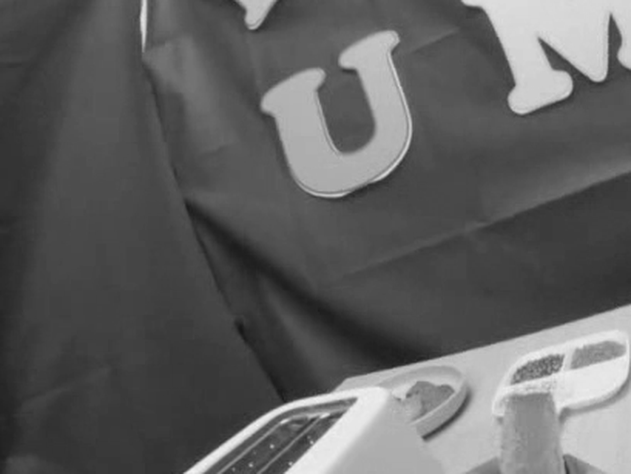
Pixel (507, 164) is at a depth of 777 mm.
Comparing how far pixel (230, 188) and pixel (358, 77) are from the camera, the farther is pixel (230, 188).
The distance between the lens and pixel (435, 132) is 842 mm.
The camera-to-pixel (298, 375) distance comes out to 1047 mm.
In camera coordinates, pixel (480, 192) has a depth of 807 mm.
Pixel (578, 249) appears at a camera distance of 728 mm.
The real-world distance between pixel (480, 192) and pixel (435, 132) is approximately 148 mm.
